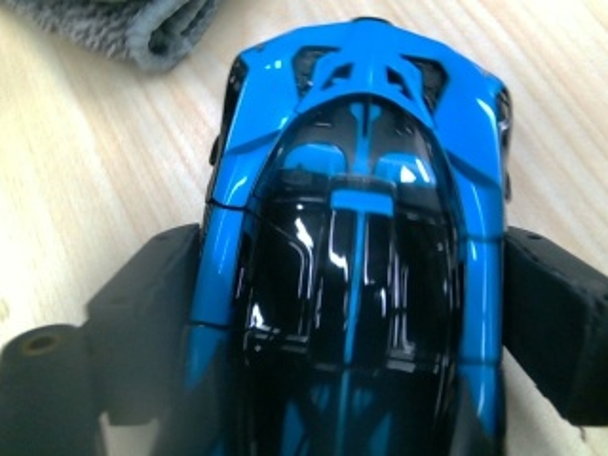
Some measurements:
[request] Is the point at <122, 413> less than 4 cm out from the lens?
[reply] no
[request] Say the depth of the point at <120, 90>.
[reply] The point at <120, 90> sits 13 cm from the camera.
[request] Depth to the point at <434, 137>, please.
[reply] From where the picture was taken, the point at <434, 137> is about 8 cm away.
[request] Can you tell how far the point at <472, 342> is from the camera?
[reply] The distance between the lens and the point at <472, 342> is 7 cm.
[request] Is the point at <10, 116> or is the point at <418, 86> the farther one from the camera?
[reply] Of the point at <10, 116> and the point at <418, 86>, the one farther from the camera is the point at <10, 116>.
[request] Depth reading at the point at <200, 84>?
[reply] Looking through the camera, the point at <200, 84> is about 13 cm away.
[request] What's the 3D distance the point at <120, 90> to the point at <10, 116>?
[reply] Taking depth into account, the point at <120, 90> and the point at <10, 116> are 3 cm apart.
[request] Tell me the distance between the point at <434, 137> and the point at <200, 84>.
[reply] Going straight from the point at <434, 137> to the point at <200, 84> covers 8 cm.
